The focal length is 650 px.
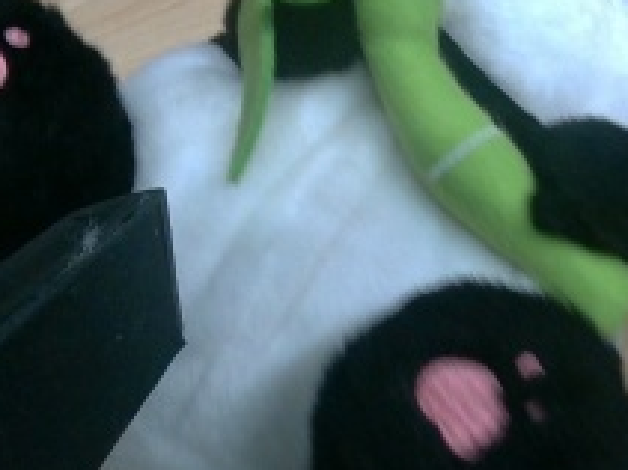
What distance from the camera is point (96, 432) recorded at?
0.074 meters

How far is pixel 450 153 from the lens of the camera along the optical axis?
0.121 m

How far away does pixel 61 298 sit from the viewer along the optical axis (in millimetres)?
67

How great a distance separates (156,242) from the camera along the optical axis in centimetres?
8.3

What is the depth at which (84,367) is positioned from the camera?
0.071 metres

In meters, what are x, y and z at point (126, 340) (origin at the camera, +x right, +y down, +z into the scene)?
(-0.021, 0.012, 0.078)

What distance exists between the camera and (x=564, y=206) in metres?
0.115

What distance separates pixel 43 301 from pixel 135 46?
0.235 m

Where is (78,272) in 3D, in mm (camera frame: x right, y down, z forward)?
(-23, 4, 70)

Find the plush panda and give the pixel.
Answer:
(391, 287)

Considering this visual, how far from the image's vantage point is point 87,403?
0.072 metres

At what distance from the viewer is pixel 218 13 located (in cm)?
29.0

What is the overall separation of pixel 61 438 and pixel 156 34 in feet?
0.797
